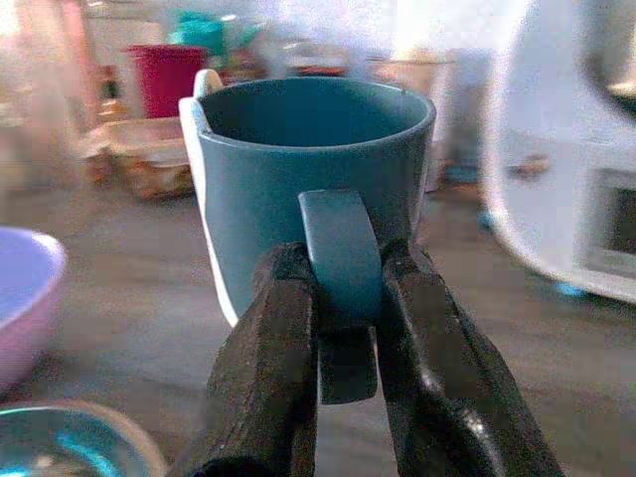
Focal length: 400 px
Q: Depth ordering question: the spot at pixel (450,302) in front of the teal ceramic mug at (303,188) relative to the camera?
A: Yes
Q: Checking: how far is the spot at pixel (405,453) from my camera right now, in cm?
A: I'd estimate 6.5 centimetres.
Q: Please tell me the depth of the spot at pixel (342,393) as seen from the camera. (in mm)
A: It's about 96 millimetres away.
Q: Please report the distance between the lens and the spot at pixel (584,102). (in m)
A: Approximately 0.324 metres.
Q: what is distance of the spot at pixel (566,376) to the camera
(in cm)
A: The camera is 23.3 centimetres from the spot at pixel (566,376).
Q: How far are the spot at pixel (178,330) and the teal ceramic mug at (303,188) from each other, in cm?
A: approx 20.0 centimetres
